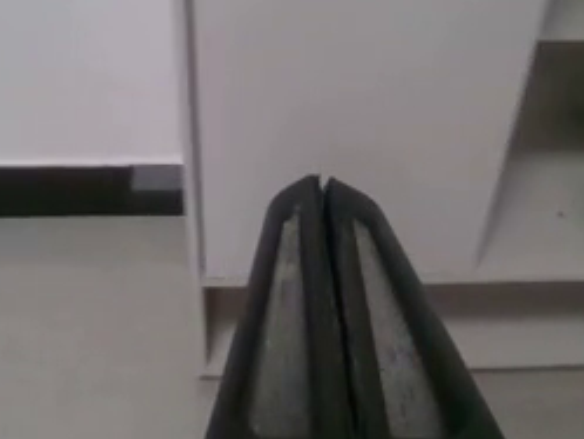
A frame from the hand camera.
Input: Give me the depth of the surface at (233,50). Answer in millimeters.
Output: 503 millimeters
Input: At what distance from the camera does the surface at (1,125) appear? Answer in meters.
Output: 0.809 meters
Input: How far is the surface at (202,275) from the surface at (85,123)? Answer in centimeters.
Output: 28.0 centimeters
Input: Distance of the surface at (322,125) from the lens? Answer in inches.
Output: 21.6 inches
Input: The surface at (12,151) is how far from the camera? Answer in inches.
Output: 32.7 inches
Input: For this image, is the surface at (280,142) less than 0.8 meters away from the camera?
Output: yes
